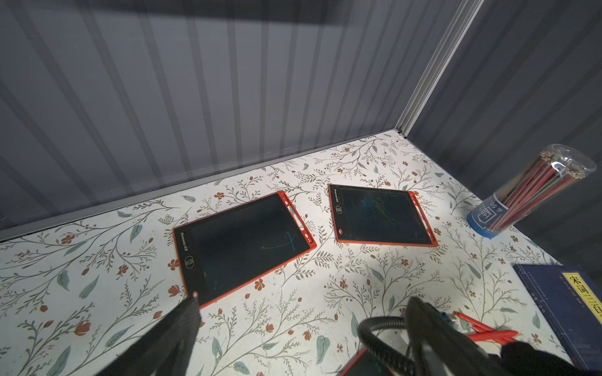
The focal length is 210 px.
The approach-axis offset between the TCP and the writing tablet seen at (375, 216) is 326 mm.
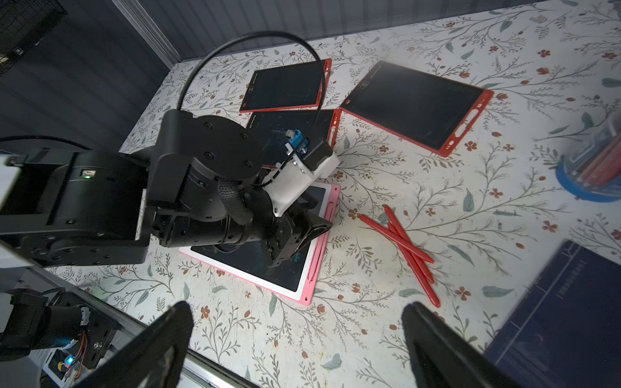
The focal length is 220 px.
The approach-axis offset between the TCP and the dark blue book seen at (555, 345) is 70 mm.
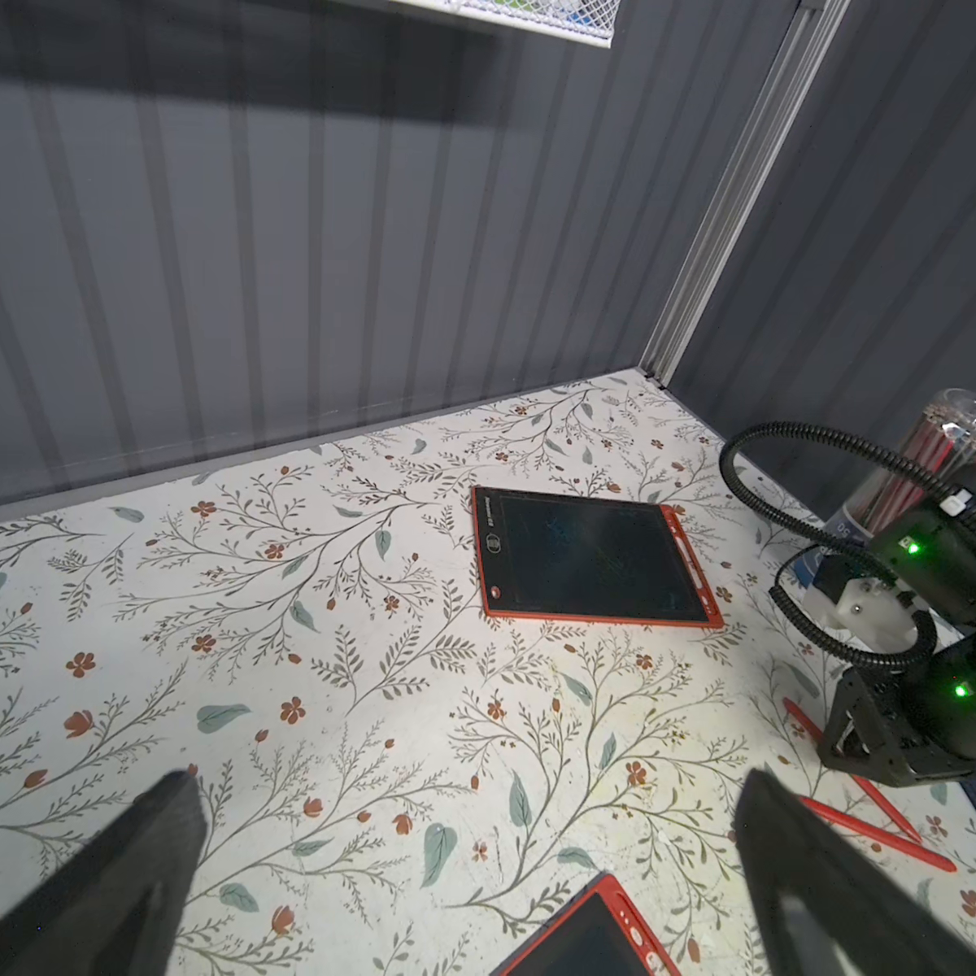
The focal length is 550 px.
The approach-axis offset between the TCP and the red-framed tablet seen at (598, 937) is 108 mm.
